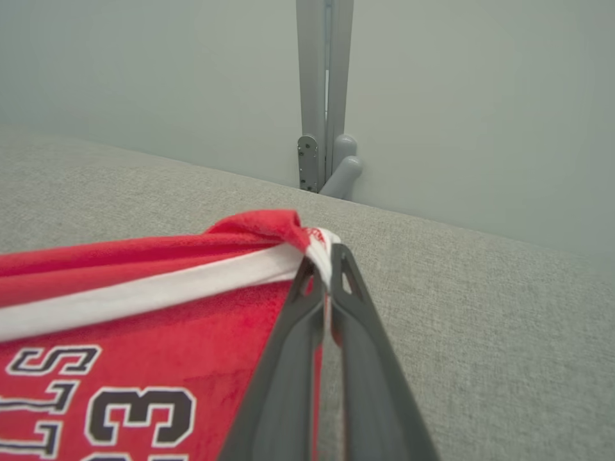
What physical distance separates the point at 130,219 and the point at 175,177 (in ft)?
0.21

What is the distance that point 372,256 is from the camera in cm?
21.1

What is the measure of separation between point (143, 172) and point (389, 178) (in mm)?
387

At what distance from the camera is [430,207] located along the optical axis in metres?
0.55

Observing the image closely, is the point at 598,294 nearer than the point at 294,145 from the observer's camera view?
Yes

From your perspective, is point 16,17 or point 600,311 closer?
point 600,311

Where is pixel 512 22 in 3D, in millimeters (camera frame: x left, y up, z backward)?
(-231, 235, -341)

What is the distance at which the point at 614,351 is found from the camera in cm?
16.1

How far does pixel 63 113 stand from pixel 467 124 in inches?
30.28

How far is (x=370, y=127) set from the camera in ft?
1.61

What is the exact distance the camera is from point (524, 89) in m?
0.37

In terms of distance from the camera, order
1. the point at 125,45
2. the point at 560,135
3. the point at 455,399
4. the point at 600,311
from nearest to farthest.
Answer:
the point at 455,399, the point at 600,311, the point at 560,135, the point at 125,45

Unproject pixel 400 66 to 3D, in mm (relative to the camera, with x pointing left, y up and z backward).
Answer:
(-124, 220, -416)

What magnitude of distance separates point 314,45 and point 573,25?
11.79 inches

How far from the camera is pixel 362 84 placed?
0.45 meters

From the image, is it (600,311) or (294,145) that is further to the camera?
(294,145)

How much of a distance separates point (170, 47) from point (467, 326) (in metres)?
0.55

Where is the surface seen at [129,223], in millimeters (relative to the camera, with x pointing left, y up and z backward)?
(124, 5, -224)

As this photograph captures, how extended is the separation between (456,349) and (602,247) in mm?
480

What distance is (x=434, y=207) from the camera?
0.55m

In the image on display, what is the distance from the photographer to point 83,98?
24.10 inches

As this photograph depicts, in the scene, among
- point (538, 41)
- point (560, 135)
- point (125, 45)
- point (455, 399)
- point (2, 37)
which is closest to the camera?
point (455, 399)

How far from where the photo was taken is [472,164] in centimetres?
46.9
